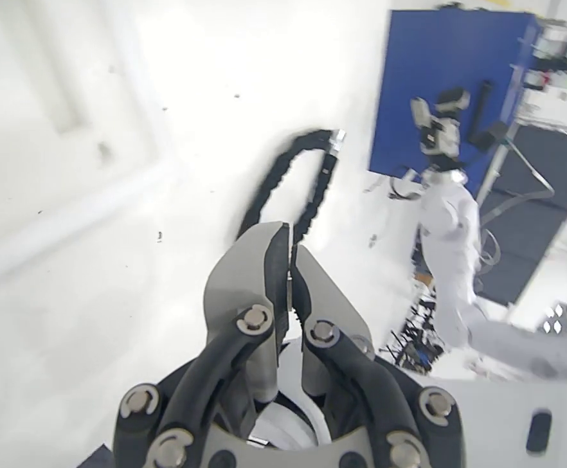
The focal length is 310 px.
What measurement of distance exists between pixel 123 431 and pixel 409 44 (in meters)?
0.91

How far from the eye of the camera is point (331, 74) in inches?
18.41

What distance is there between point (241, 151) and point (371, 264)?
9.560 feet

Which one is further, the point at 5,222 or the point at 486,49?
the point at 486,49

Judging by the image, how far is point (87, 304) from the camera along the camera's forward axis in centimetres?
27.4

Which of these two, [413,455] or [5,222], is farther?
[5,222]

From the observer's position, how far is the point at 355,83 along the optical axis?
21.05 inches

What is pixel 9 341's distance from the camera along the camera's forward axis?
0.23 m

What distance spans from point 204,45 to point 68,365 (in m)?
0.32

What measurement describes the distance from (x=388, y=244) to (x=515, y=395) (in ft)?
10.00

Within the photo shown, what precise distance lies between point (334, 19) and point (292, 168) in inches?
8.33

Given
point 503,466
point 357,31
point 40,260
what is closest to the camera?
point 40,260

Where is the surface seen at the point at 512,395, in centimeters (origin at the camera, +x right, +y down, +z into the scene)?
(32.9, 23.2, 40.8)

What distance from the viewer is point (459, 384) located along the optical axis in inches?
18.77

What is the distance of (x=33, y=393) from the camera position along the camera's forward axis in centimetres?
25.4

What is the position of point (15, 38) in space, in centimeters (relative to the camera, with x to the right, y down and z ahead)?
(-16.2, -11.9, 18.0)

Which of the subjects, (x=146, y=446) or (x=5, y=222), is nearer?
(x=146, y=446)

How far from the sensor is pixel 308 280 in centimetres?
10.9

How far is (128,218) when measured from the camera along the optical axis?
283mm

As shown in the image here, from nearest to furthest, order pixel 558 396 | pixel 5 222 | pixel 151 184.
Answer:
pixel 5 222 → pixel 151 184 → pixel 558 396

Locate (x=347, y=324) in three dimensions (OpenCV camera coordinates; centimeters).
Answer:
(2.0, 2.8, 9.2)

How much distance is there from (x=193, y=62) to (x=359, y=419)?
0.31 metres

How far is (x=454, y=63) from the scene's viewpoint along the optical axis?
0.70 metres
